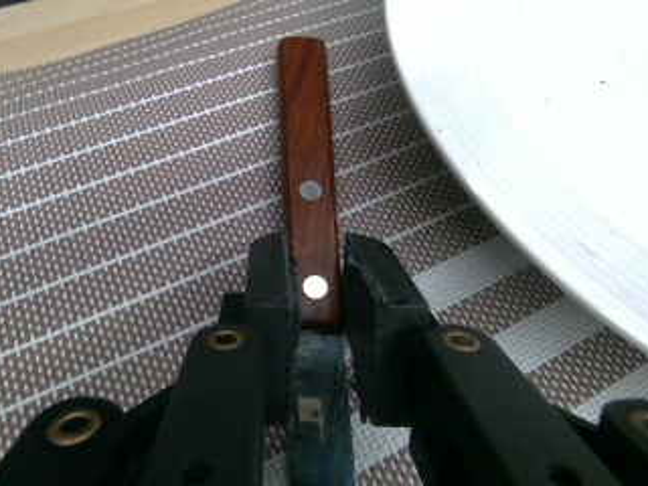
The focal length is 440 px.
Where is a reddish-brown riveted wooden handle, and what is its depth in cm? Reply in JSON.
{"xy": [304, 100], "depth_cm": 11.7}
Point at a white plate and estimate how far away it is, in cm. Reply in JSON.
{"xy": [555, 86], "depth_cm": 14.1}
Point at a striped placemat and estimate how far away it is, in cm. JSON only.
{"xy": [82, 169], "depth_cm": 12.6}
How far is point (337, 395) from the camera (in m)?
0.09
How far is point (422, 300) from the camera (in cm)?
7.4
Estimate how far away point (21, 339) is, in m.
0.10
